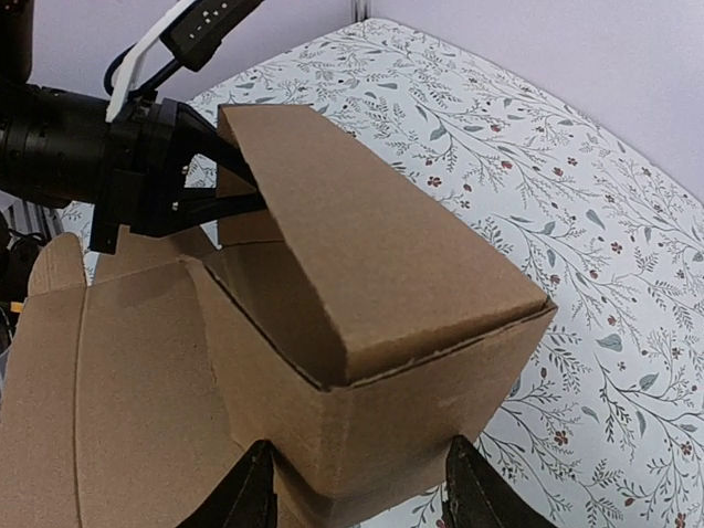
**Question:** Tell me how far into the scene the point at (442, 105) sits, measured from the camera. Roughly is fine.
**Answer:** 50 cm

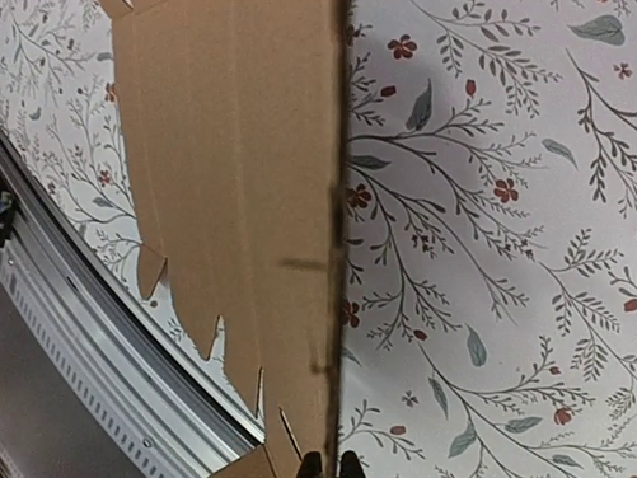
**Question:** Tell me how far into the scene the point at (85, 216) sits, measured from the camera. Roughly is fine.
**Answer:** 37 cm

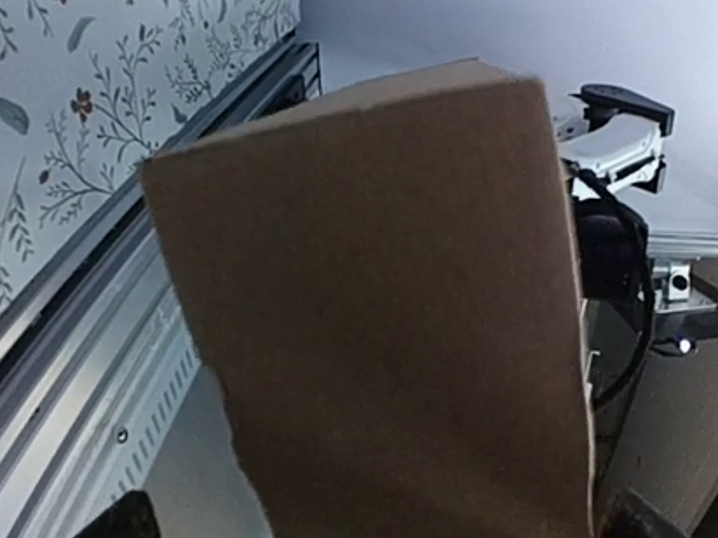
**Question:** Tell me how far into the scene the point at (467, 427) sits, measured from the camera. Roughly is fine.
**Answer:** 7 cm

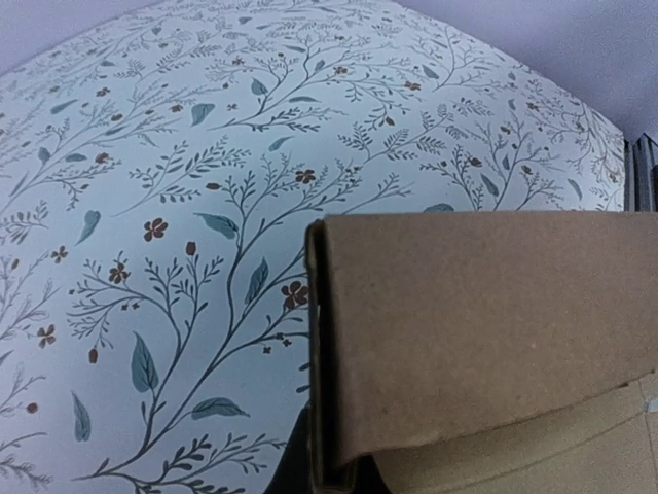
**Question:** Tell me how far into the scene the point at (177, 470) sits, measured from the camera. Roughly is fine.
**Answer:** 13 cm

